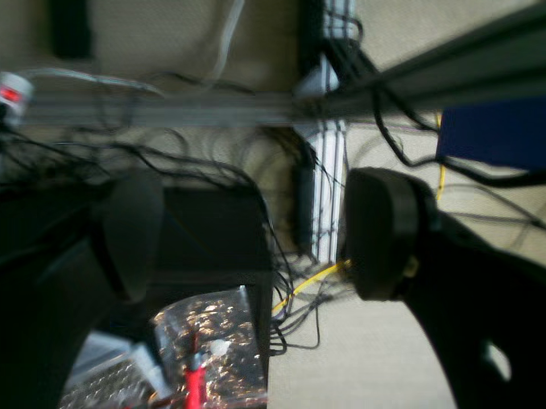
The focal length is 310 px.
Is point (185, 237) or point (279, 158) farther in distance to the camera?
point (279, 158)

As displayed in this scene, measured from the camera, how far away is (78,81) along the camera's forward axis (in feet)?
2.029

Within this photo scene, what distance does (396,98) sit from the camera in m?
0.359

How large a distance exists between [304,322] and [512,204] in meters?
0.557

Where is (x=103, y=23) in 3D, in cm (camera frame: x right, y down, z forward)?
(-33.3, -35.6, 59.4)

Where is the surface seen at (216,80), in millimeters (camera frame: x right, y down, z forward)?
(-117, -253, 631)

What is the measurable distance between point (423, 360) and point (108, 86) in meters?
0.952

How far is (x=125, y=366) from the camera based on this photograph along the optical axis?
1.000 feet

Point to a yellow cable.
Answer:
(309,282)

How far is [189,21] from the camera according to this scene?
60.0cm

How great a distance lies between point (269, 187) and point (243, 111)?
170 millimetres

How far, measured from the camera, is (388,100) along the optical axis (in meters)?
0.382

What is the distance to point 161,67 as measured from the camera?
62.0 centimetres

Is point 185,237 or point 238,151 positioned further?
point 238,151

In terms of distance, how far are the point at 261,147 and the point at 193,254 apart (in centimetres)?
38.0

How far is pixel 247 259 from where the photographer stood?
0.336 m

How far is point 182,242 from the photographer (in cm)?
36.1
